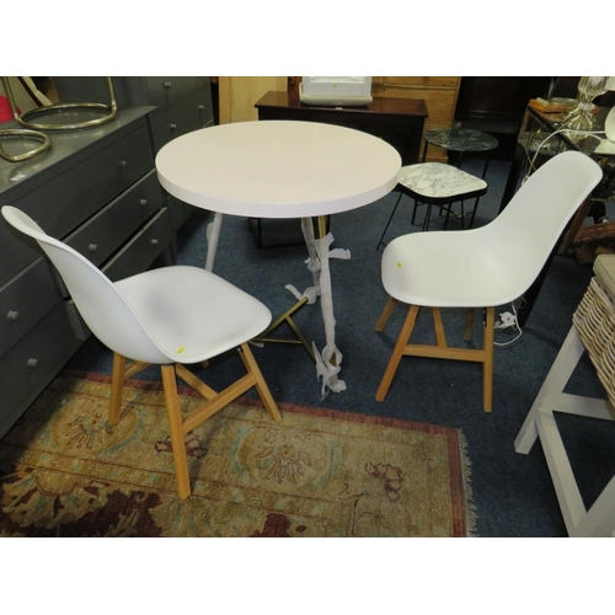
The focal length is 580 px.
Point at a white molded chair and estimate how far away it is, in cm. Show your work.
Location: (481, 262)
Opposite edges: (378, 390), (592, 161)
Size in the image = √((592 - 378)² + (390 - 161)²) = 313 px
True size ≈ 95.4 cm
Distance from the camera = focal length · true size / size in the image = 580 · 95.4 / 313 = 176.8 cm
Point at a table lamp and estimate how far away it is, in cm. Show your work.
Location: (586, 102)
Opposite edges: (573, 129), (598, 76)
Size in the image = √((598 - 573)² + (129 - 76)²) = 59 px
True size ≈ 21.3 cm
Distance from the camera = focal length · true size / size in the image = 580 · 21.3 / 59 = 209.4 cm
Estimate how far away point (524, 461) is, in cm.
175.2
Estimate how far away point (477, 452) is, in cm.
177.3
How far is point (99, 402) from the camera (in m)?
1.89
